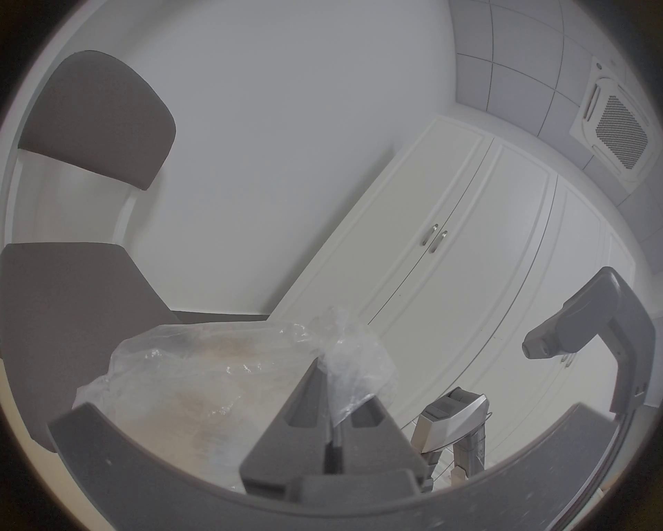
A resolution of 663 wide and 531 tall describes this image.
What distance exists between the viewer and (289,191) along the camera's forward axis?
773mm

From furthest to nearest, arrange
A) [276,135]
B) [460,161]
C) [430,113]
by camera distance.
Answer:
[430,113] > [460,161] > [276,135]

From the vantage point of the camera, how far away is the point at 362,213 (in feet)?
2.66

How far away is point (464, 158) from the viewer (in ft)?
2.11

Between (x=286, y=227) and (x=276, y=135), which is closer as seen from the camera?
(x=276, y=135)

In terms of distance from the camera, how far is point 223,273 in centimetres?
77.7

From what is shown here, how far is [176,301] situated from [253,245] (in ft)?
1.50

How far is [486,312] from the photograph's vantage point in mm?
507

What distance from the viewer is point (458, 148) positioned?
664 mm

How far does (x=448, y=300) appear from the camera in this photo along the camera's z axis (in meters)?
0.58

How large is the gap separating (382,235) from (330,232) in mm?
510

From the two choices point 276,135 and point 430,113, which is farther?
point 430,113

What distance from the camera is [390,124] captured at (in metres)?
0.92

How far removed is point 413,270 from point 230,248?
30.78 inches

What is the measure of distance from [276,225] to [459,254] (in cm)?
81.9

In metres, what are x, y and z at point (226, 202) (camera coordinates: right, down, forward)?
(-0.401, -0.243, 0.597)

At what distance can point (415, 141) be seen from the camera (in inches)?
30.39

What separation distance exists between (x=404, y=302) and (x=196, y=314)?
987mm

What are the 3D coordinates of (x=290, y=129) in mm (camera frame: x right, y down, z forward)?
(-157, -534, 582)

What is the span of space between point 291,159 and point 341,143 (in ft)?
0.97

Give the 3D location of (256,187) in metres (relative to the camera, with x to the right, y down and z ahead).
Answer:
(-0.302, -0.316, 0.649)

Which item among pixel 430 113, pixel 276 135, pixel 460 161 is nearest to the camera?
pixel 276 135
